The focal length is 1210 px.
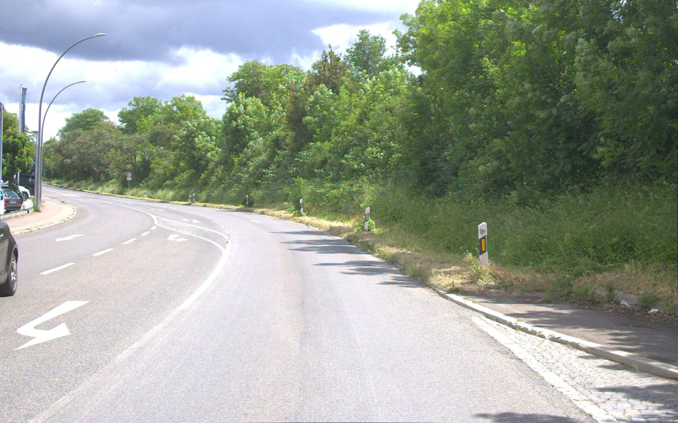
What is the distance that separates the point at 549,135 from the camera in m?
25.5

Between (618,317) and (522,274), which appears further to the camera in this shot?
(522,274)

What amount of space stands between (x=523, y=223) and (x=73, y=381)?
14.5 m

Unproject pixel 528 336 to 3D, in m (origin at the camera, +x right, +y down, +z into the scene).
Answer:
(2.09, 1.40, 13.18)

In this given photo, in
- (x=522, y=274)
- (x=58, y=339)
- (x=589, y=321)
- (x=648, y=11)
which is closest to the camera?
(x=58, y=339)

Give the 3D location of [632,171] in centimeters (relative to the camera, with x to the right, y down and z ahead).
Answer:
(599, -71, 2450)

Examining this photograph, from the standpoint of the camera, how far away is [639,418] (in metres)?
8.34

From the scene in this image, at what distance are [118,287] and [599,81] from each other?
9531mm

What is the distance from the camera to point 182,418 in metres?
8.15

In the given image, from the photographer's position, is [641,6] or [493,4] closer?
[641,6]

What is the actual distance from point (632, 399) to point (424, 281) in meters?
11.7

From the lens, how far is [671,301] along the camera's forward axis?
1541 cm

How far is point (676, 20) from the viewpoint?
20.9m

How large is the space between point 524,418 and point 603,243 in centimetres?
1148

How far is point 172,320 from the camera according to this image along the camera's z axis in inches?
554

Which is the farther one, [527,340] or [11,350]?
[527,340]

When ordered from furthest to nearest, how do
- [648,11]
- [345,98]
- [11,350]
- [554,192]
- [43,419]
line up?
[345,98] > [554,192] > [648,11] > [11,350] > [43,419]

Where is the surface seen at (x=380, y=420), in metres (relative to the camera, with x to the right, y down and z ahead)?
(0.30, 1.44, 8.20)

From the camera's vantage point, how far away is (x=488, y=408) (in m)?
8.59

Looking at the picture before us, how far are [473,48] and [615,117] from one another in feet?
34.1

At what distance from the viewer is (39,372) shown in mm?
10026

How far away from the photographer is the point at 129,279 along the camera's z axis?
65.4 ft

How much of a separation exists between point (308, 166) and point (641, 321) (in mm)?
61419
